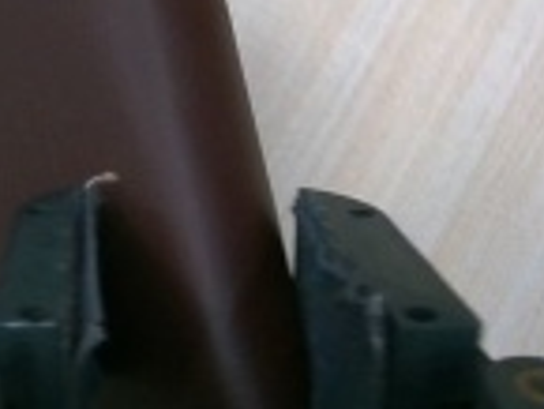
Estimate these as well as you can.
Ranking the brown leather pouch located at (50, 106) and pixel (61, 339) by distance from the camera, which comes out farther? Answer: brown leather pouch located at (50, 106)
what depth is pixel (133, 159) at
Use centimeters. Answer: 9.7
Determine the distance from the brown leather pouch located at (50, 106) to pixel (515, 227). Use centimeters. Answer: 9.9
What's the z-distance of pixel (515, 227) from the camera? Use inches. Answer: 6.6
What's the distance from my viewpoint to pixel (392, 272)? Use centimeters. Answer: 8.5
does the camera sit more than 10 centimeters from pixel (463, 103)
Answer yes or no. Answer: Yes.
